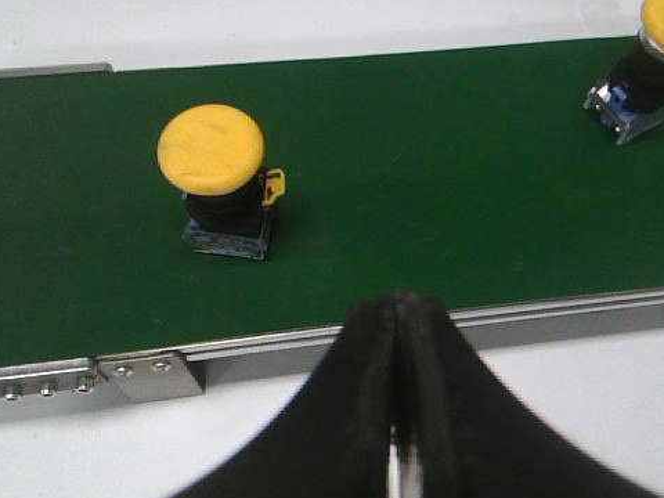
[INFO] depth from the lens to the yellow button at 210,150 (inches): 9.7
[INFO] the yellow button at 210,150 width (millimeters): 37
